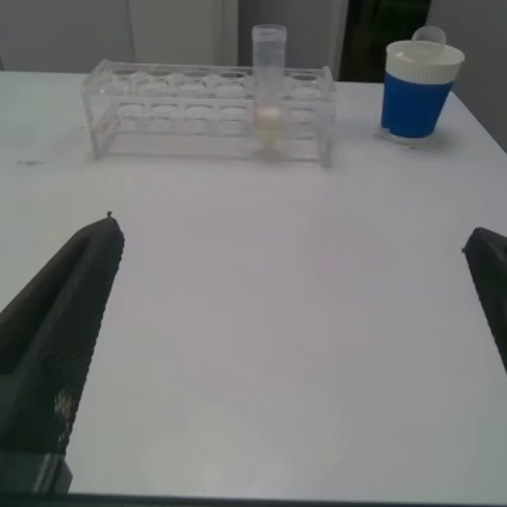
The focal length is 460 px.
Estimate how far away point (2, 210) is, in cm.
38.8
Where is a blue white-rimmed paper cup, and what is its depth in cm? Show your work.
Pixel: (423, 61)
Edges: (386, 71), (445, 96)
Size in the image = √((445 − 386)² + (96 − 71)²) = 64 px
Real size ≈ 6.7 cm
Distance from the camera = focal length × real size ÷ size in the image = 460 × 6.7 ÷ 64 = 48.2 cm
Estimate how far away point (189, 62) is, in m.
1.127
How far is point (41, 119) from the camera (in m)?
0.523
